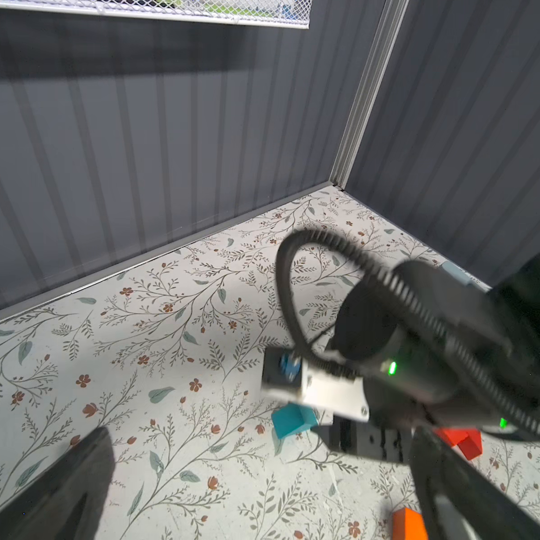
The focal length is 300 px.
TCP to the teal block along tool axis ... 7.8 in
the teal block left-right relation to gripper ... right
